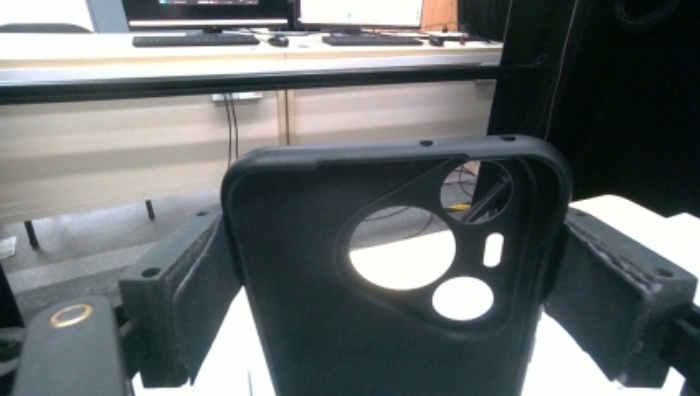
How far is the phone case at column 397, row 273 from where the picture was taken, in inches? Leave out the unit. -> 16.8
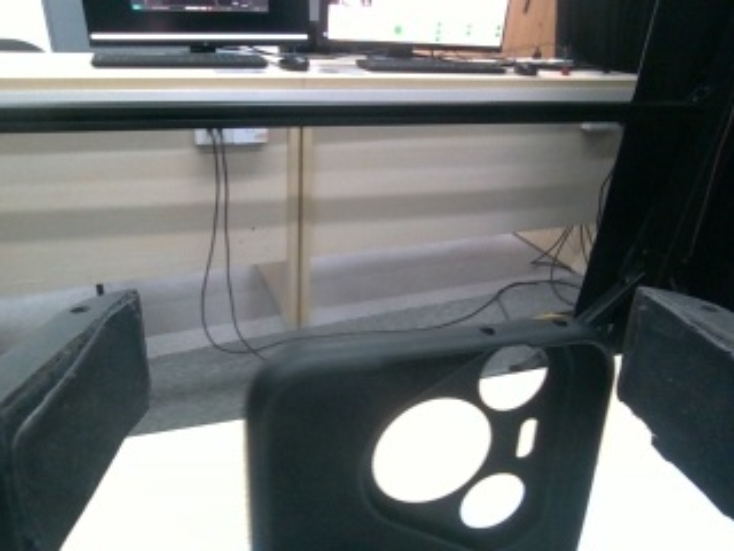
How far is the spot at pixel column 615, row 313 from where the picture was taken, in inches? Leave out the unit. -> 57.7
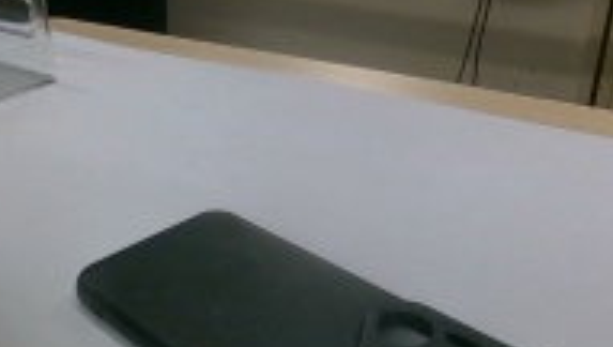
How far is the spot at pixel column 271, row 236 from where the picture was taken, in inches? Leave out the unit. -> 11.2
